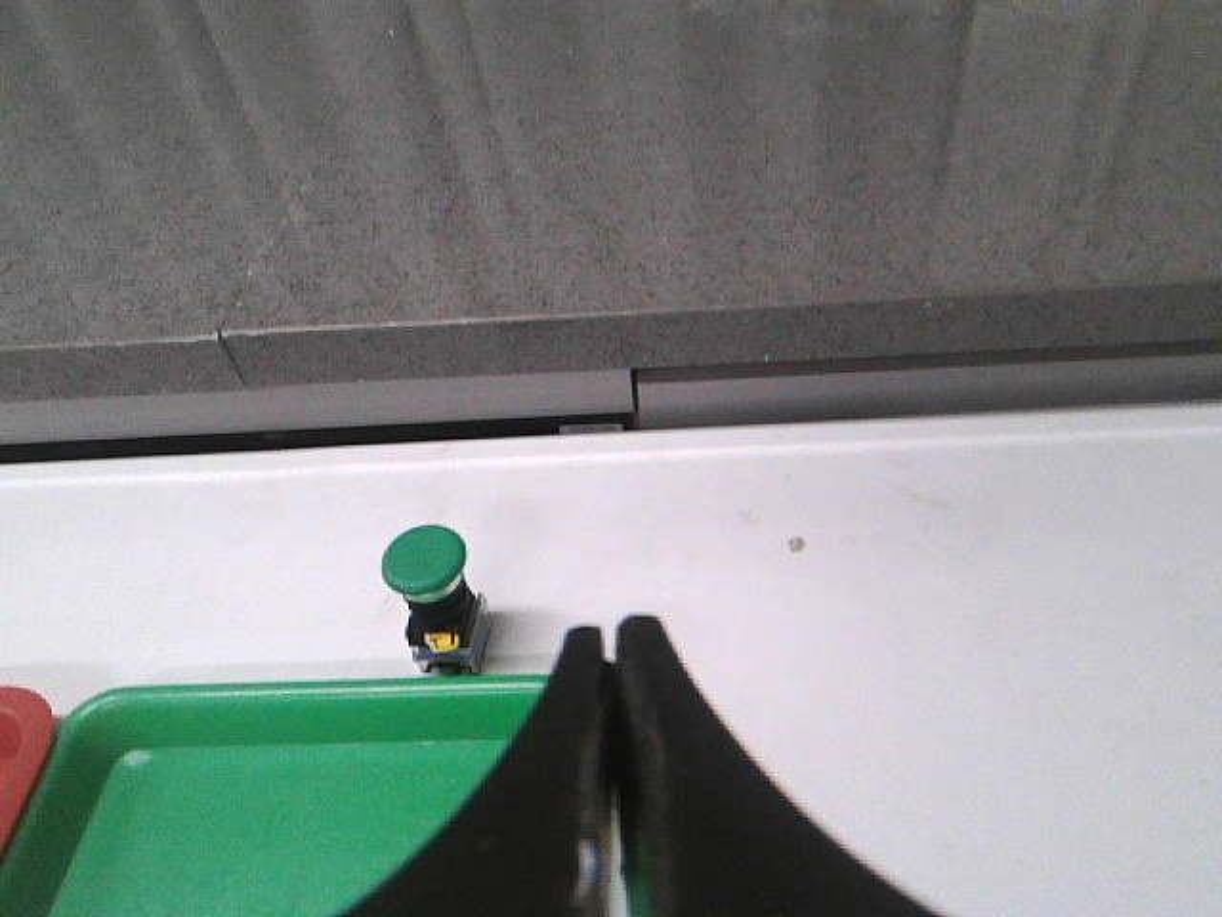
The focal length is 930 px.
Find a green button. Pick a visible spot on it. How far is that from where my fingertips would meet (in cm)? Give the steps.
Where the fingertips would meet: pixel (623, 692), depth ≈ 11.7 cm
Green button: pixel (426, 558), depth ≈ 41.5 cm
Ahead = object depth − fingertip depth = 41.5 − 11.7 = 29.8 cm
Right of the fingertips ≈ -8.6 cm
Down from the fingertips ≈ 2.1 cm
Total distance = √(ahead² + right² + down²) = √(29.8² + (-8.6)² + 2.1²) = 31.1 cm
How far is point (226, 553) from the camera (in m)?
0.531
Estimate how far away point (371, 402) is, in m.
0.566
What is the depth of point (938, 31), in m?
0.714
